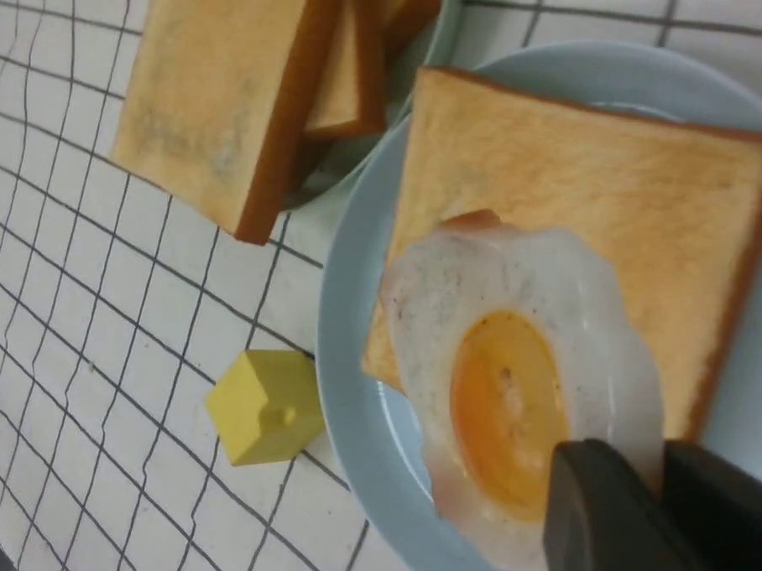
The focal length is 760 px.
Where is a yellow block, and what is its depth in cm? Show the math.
Pixel: (263, 403)
Edges: (253, 351), (273, 461)
Apparent size = √((273 - 253)² + (461 - 351)²) = 112 px
True size ≈ 4.9 cm
Depth = focal length × true size / apparent size = 760 × 4.9 / 112 = 33.3 cm
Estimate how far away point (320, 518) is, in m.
0.327
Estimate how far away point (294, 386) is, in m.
0.323
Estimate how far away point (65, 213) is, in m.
0.518
